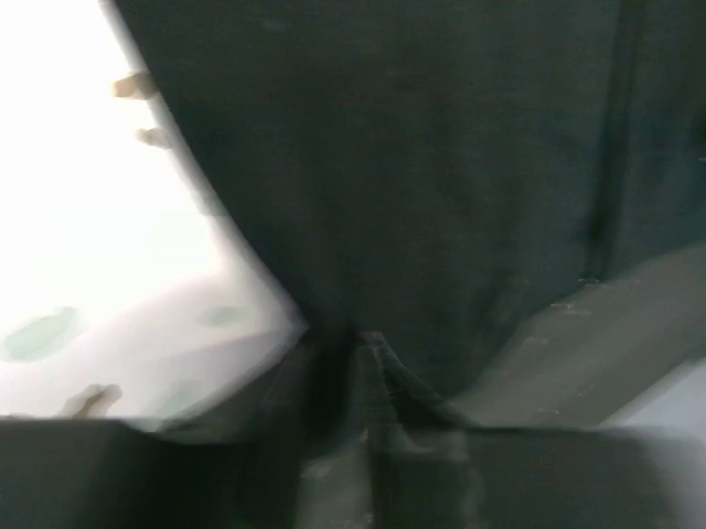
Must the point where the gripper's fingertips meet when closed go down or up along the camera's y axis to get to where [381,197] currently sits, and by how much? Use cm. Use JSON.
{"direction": "up", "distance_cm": 4.8}

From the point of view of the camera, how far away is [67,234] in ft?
0.349

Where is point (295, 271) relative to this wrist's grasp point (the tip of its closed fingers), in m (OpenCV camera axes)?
(-0.012, -0.023, -0.011)

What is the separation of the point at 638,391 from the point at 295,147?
279mm

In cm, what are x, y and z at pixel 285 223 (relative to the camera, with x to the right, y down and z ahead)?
(-2.3, -1.4, 13.0)

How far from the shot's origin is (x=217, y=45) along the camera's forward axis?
0.106 m

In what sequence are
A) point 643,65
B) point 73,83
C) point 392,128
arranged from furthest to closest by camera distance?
point 643,65 → point 392,128 → point 73,83

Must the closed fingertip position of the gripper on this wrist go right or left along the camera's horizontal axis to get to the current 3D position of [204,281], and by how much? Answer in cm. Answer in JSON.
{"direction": "left", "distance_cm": 3.8}

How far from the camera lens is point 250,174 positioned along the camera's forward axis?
0.121 metres

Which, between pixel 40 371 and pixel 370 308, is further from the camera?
pixel 370 308

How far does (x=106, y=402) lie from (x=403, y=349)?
10.4 centimetres

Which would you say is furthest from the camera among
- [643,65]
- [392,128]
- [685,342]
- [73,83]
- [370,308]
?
[685,342]

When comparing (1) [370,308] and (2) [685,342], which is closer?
(1) [370,308]

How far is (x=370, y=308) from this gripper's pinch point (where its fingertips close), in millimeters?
17

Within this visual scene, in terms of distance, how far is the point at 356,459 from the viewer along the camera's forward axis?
17.5 cm

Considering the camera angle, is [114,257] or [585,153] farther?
[585,153]

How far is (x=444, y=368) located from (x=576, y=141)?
110mm

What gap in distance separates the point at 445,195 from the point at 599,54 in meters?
0.085

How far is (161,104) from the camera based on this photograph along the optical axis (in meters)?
0.106

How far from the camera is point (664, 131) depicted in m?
0.200

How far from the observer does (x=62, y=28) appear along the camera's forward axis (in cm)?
9.3

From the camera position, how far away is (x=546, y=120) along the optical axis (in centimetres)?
16.4

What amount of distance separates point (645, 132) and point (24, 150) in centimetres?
23.0

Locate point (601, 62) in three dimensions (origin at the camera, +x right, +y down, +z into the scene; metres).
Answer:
(0.095, -0.081, 0.167)

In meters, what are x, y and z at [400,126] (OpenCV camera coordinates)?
(0.013, -0.045, 0.137)

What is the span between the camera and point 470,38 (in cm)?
13.8

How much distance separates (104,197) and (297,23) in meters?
0.067
